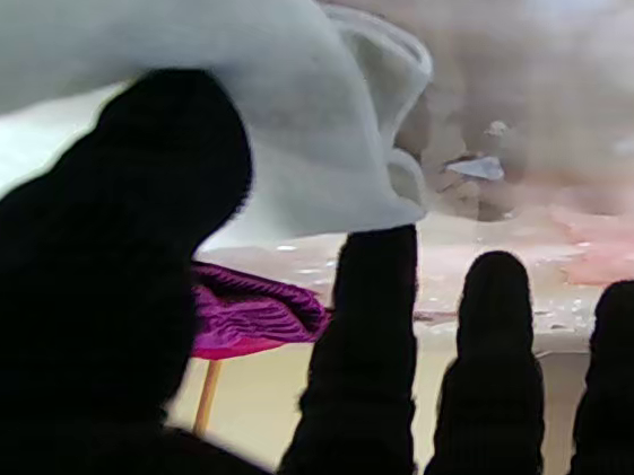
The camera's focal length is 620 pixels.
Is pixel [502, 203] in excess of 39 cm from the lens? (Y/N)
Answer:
N
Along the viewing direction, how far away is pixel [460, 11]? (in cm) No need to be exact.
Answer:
8 cm
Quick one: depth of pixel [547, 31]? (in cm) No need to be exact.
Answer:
8 cm
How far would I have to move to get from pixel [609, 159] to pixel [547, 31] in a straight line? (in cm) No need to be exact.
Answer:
5 cm
